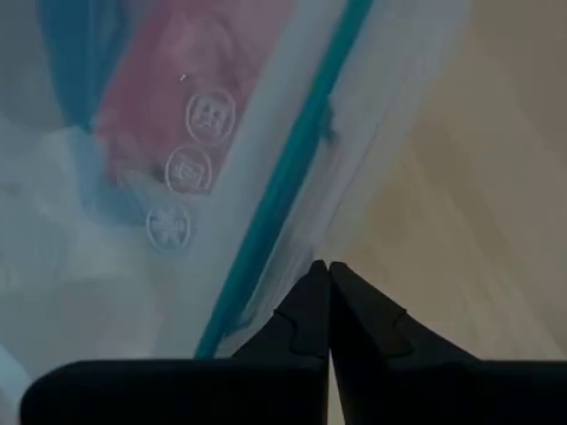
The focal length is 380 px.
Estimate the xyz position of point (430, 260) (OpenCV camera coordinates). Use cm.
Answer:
(6.2, 2.0, 16.0)

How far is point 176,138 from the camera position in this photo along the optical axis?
0.182m

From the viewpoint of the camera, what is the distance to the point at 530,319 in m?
0.151

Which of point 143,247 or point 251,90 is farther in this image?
point 143,247

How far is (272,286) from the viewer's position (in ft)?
0.574

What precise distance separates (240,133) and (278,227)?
4.5 cm

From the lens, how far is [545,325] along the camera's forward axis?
150 mm

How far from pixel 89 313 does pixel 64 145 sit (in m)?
0.090

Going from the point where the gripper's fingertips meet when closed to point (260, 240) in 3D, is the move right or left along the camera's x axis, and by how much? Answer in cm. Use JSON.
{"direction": "left", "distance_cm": 2.3}

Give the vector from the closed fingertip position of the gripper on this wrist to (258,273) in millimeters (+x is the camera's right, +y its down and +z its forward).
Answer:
(-24, 9, 68)

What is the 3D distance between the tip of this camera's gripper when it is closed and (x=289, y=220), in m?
0.065

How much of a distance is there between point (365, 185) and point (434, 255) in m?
0.041

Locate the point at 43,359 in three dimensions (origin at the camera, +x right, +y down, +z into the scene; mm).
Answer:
(-134, 82, 214)

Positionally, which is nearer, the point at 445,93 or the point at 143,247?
the point at 445,93

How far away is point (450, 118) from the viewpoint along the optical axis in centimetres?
15.5

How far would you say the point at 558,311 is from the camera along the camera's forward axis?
0.148 m

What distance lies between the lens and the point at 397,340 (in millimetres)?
63

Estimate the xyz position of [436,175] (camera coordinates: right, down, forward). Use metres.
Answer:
(0.063, -0.015, 0.157)

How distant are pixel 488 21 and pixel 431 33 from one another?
0.021 meters

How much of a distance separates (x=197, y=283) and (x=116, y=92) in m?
0.103

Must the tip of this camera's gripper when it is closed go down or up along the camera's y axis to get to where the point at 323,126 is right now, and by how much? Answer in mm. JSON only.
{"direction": "up", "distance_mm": 55}

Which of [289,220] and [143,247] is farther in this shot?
[143,247]

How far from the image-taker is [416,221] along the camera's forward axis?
0.526ft

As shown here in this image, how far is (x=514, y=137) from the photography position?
149mm
